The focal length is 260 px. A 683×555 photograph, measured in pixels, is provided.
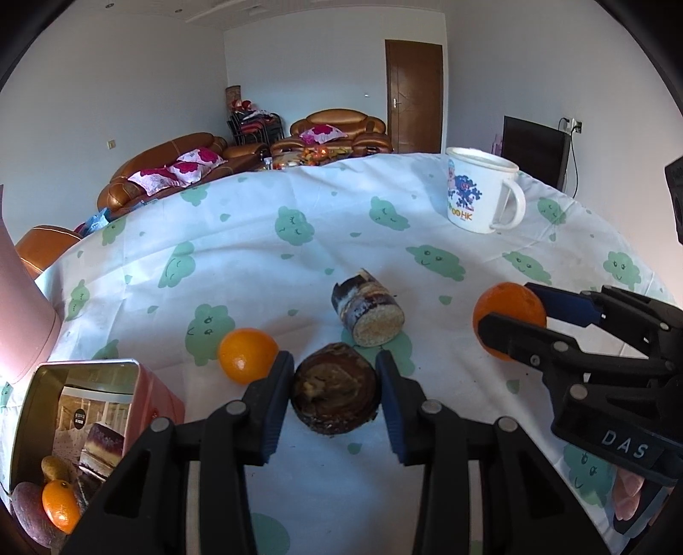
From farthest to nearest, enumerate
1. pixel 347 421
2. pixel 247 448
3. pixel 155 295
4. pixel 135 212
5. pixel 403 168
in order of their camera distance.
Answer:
1. pixel 403 168
2. pixel 135 212
3. pixel 155 295
4. pixel 347 421
5. pixel 247 448

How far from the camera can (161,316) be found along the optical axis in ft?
0.676

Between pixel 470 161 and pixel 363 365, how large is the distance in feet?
0.861

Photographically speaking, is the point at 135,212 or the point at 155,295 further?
the point at 135,212

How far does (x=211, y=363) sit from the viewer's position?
0.544 feet

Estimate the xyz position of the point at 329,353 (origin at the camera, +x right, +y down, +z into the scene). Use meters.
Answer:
(-0.002, 0.026, 0.108)

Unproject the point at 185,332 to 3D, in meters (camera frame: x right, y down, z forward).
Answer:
(-0.123, 0.034, 0.189)

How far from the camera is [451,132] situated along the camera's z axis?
310.9 cm

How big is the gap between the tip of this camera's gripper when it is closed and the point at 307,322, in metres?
0.067

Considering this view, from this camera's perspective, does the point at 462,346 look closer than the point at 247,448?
No

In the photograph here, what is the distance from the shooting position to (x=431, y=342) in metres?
0.171

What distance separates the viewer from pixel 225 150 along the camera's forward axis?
284.7 centimetres

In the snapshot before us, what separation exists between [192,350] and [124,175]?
2607 millimetres

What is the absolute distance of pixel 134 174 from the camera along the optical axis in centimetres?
168.0

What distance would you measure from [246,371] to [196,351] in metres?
0.062

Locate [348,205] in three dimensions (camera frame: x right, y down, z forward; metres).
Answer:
(0.018, -0.111, 0.322)

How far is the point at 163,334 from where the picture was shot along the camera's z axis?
18.7cm

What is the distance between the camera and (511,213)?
0.261 m

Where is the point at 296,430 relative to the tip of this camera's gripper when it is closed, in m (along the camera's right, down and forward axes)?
(-0.021, 0.043, 0.000)

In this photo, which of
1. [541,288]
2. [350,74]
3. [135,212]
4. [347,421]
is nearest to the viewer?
[347,421]

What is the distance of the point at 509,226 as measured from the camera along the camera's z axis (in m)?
0.254

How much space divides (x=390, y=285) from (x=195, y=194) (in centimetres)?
26.7

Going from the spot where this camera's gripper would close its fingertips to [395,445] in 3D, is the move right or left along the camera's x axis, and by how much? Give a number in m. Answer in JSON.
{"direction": "right", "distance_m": 0.020}

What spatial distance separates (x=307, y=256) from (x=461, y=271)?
0.152 metres

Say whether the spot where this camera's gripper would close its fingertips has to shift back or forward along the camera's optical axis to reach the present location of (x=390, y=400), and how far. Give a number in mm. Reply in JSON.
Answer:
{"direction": "back", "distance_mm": 45}

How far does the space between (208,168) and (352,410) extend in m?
2.825

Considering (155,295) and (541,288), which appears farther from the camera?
(155,295)
